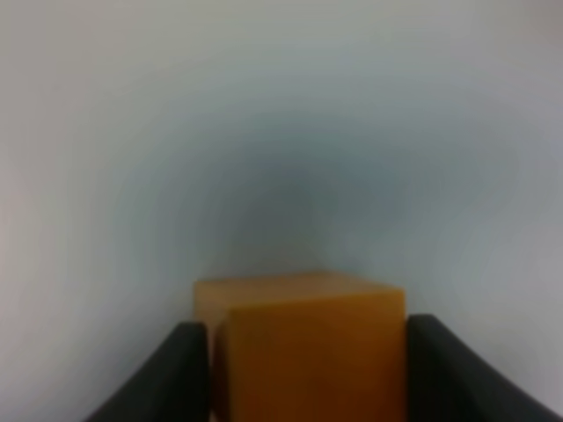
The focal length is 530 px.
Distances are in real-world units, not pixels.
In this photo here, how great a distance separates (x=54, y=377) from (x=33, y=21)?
83 millimetres

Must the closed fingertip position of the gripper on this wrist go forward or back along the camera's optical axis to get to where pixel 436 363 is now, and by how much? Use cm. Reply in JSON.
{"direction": "back", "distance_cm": 2.3}

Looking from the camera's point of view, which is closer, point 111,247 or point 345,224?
point 111,247

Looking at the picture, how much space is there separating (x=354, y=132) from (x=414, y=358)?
0.068 m

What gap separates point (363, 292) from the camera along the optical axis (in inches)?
4.60

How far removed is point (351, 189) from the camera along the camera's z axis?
0.152 m

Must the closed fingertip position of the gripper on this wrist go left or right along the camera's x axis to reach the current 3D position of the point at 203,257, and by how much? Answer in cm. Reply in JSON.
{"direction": "left", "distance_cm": 2.3}

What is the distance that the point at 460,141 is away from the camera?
16.4cm

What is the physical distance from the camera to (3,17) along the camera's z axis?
0.123 meters

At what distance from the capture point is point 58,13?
126 mm

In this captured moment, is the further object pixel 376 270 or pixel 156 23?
pixel 376 270

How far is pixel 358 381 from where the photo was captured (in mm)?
114

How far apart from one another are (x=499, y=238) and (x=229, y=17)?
10.5 centimetres

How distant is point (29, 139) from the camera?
4.91 inches

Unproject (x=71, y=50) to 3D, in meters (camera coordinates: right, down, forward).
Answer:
(-0.050, -0.038, 0.128)

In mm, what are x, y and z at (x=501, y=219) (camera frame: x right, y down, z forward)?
(69, 2, 170)

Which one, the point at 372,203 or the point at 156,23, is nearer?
the point at 156,23

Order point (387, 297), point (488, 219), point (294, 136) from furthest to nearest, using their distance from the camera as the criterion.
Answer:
point (488, 219)
point (294, 136)
point (387, 297)

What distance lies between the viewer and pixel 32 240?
0.125 meters

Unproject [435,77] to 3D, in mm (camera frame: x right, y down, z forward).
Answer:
(46, -40, 161)

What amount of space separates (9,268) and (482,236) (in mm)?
132

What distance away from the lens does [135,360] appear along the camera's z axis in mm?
133

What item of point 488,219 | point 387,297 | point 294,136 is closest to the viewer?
point 387,297

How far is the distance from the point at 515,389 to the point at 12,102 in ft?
0.388

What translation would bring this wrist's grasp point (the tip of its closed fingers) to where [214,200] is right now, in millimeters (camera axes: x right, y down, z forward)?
(-20, -33, 19)

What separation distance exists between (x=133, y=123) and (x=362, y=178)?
6.5 centimetres

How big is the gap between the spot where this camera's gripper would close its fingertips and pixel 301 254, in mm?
33
